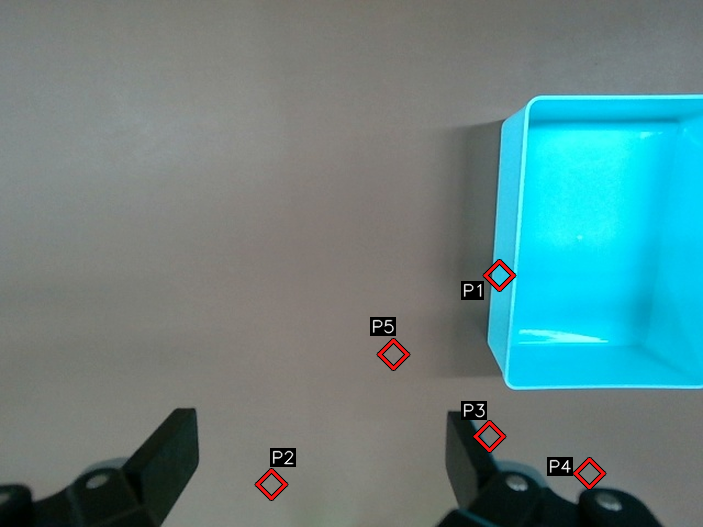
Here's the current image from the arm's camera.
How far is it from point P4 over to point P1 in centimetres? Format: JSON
{"value_cm": 32.0}
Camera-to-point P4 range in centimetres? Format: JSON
{"value_cm": 56.3}
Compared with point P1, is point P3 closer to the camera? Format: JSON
{"value": false}
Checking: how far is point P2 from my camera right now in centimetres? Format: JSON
{"value_cm": 57.3}
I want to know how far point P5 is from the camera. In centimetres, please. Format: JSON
{"value_cm": 52.7}
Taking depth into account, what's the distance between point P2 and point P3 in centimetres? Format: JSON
{"value_cm": 29.8}
